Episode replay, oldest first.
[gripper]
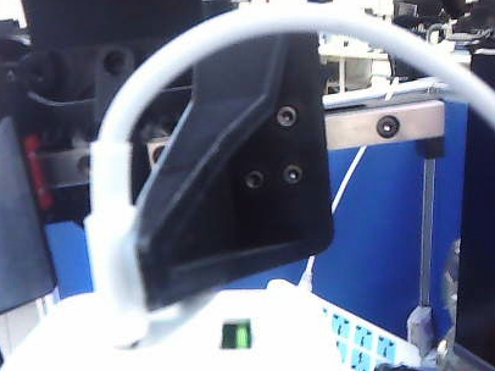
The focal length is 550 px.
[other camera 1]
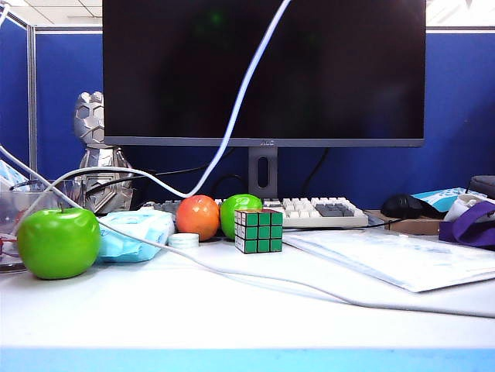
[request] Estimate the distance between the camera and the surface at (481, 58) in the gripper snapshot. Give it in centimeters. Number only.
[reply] 55.4
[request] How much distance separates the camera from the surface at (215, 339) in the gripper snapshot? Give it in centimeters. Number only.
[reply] 9.4
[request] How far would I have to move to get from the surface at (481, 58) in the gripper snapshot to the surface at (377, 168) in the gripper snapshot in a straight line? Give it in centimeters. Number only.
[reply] 31.3
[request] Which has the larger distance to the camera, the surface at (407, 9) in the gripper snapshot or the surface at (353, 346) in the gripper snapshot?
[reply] surface at (407, 9) in the gripper snapshot
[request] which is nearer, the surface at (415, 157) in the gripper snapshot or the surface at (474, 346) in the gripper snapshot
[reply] surface at (474, 346) in the gripper snapshot
